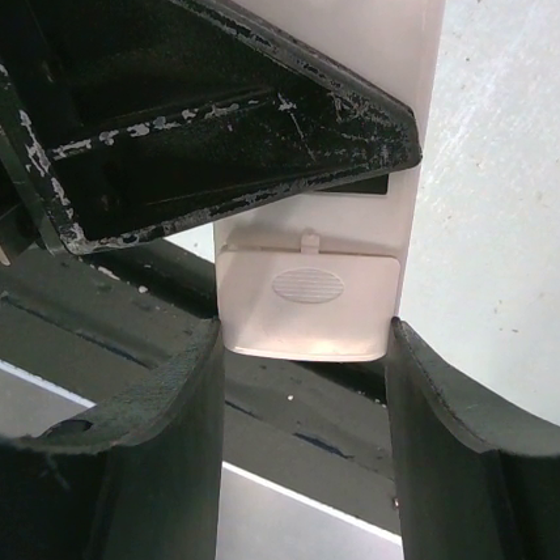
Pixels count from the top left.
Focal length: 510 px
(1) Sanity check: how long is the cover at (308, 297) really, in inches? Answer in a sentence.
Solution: Tip to tip, the cover at (308, 297) measures about 2.0 in.
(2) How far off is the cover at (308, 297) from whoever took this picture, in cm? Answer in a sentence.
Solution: The cover at (308, 297) lies at roughly 14.2 cm from the camera.
